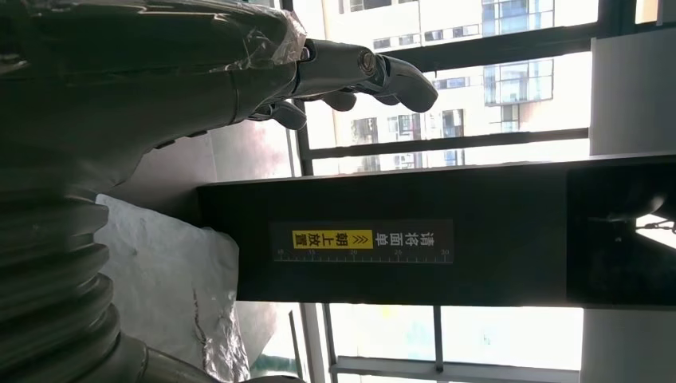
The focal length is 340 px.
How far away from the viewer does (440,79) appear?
7.161 feet

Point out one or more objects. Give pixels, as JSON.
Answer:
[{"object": "parcel", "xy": [175, 272]}]
